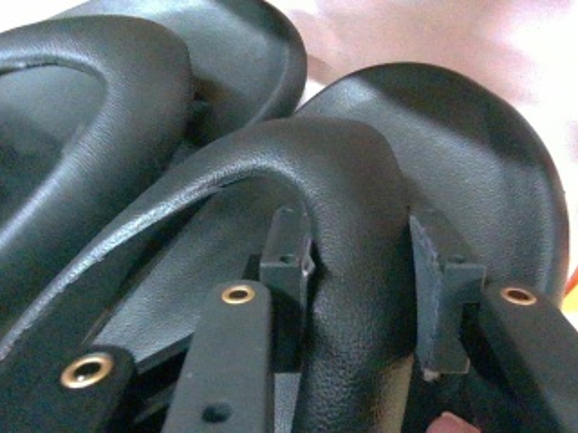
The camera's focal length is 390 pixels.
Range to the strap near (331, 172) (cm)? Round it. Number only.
9
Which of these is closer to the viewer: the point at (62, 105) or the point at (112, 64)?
point at (112, 64)
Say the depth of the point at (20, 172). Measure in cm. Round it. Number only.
13
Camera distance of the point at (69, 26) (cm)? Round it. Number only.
10
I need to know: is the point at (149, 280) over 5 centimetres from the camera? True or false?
True
